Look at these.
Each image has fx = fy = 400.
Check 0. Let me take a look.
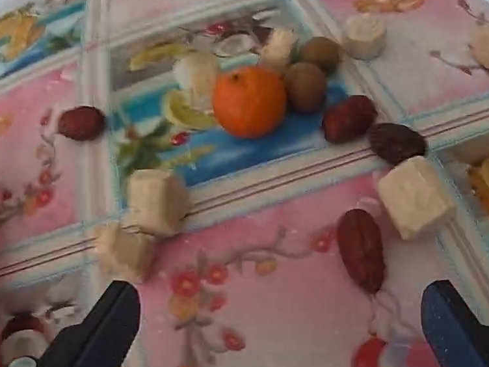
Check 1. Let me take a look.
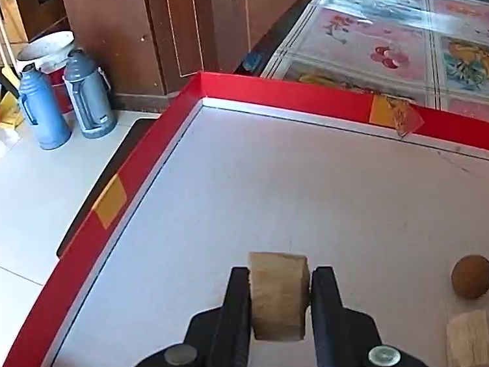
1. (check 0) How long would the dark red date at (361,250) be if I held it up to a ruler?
Roughly 33 millimetres at its longest.
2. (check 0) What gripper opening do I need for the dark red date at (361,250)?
I'd estimate 16 millimetres.
